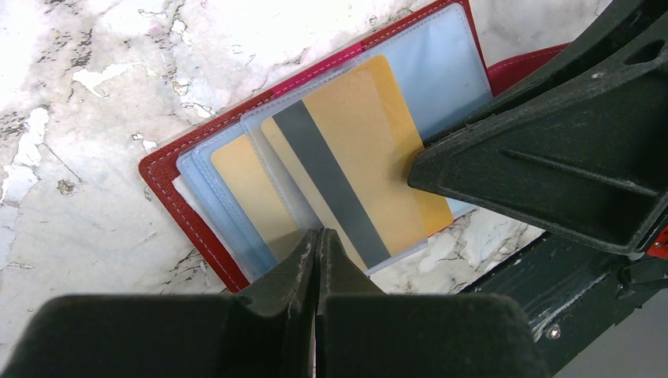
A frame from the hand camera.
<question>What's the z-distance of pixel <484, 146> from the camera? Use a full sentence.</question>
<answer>The depth of pixel <484, 146> is 0.126 meters.</answer>
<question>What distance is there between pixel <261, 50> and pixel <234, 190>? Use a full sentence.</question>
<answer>A string stretched from pixel <261, 50> to pixel <234, 190> would measure 0.056 meters.</answer>
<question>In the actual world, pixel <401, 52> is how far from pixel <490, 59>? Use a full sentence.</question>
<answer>From pixel <401, 52> to pixel <490, 59> it is 0.062 meters.</answer>
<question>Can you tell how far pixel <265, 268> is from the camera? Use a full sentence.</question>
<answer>Pixel <265, 268> appears at a camera distance of 0.145 meters.</answer>
